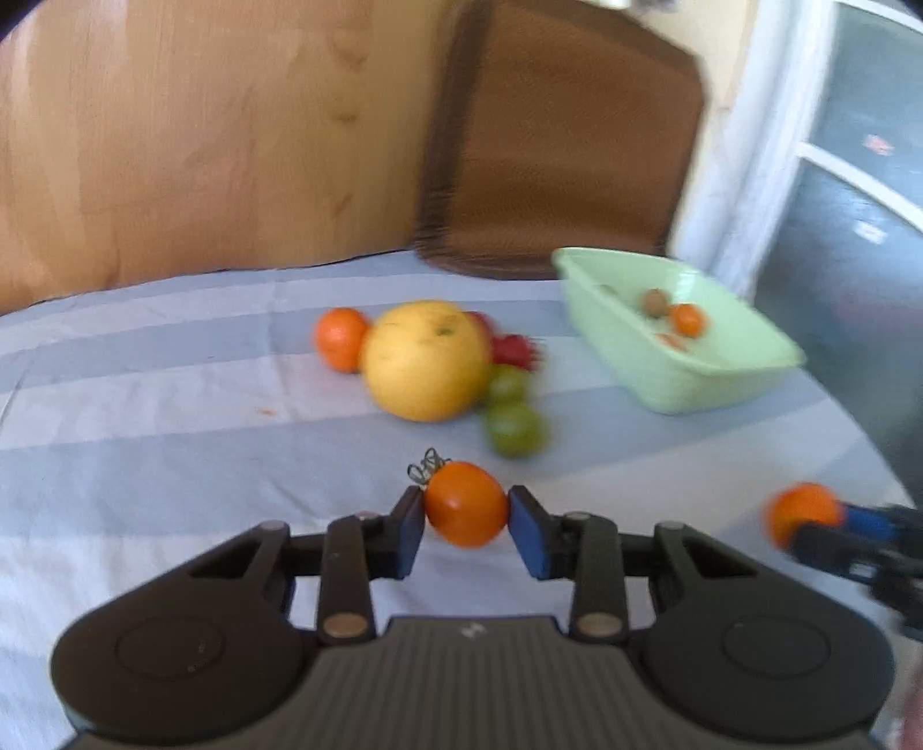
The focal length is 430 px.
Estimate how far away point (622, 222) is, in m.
0.514
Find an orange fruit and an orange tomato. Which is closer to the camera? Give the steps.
Orange fruit: pixel (687, 318), depth ≈ 34.8 cm
Orange tomato: pixel (341, 329), depth ≈ 22.9 cm
Compare the depths: 22.9 < 34.8
Closer: orange tomato
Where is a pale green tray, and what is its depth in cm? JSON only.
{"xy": [742, 355], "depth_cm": 33.1}
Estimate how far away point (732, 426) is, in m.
0.276
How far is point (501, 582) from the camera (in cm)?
16.5
